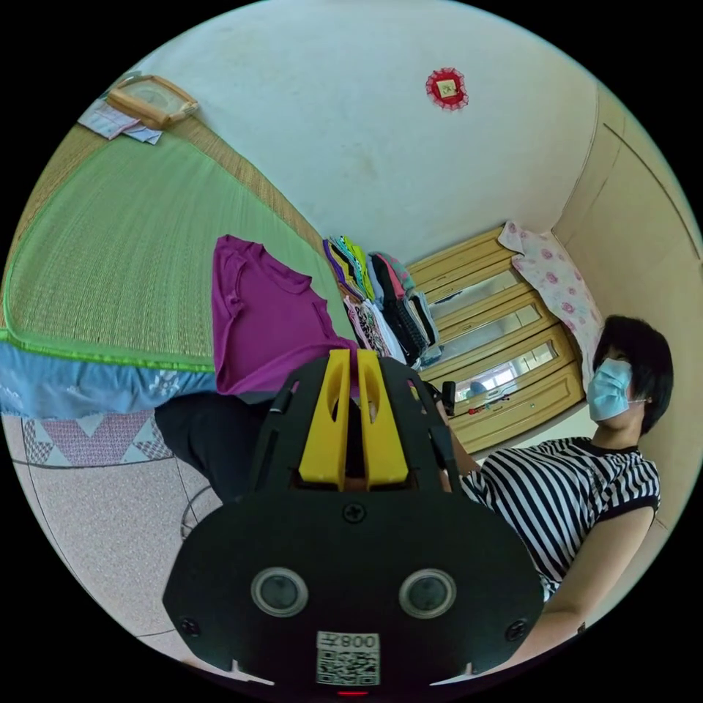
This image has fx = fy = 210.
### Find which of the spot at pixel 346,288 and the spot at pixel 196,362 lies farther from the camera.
The spot at pixel 346,288.

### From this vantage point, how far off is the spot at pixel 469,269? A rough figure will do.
1.4 metres.

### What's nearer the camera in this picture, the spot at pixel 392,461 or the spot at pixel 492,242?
The spot at pixel 392,461.

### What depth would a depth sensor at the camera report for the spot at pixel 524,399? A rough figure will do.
1.2 metres.

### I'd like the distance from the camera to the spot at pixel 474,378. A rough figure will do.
1.4 metres.

